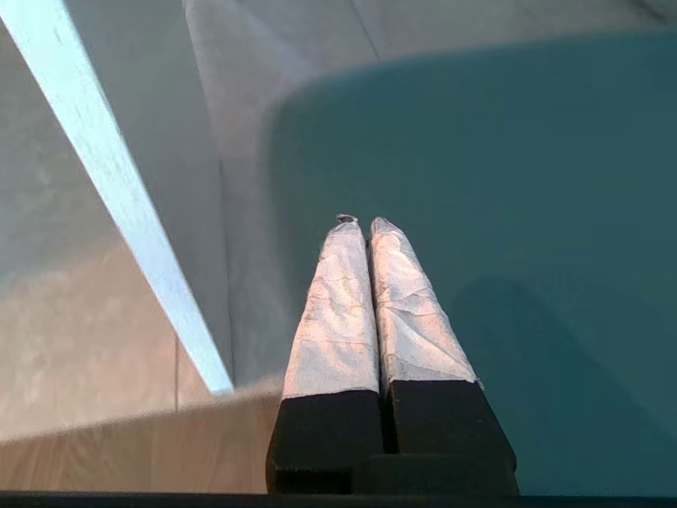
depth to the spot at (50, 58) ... 0.315 m
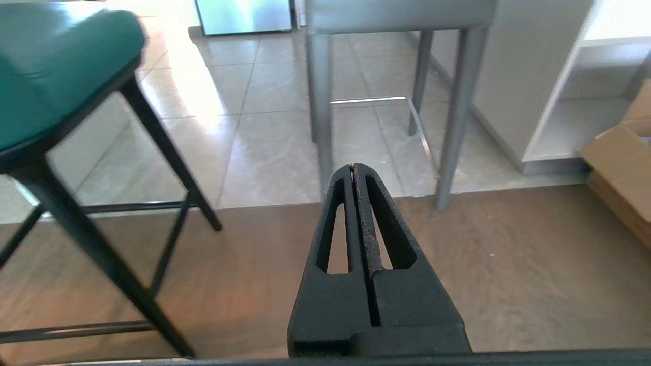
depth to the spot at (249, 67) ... 1.913 m
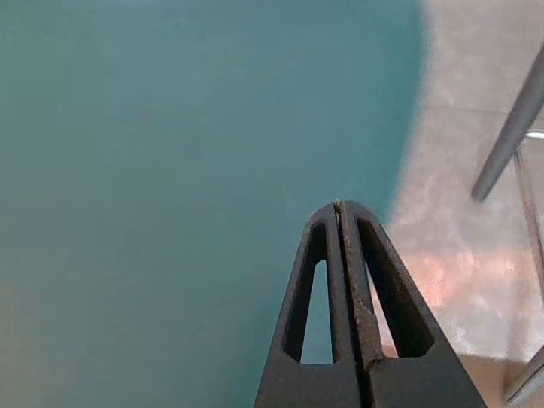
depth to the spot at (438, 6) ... 1.441 m
